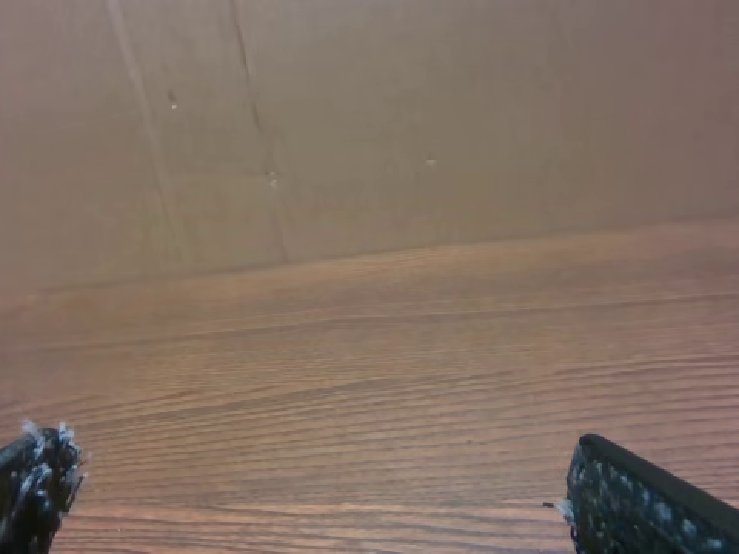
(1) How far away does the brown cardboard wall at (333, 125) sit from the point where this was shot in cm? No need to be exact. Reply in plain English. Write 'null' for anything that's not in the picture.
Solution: That's 58 cm.
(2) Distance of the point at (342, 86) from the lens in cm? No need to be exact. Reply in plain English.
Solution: 56 cm.
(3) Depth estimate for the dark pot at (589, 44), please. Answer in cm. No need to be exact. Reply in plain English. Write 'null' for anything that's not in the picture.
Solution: null
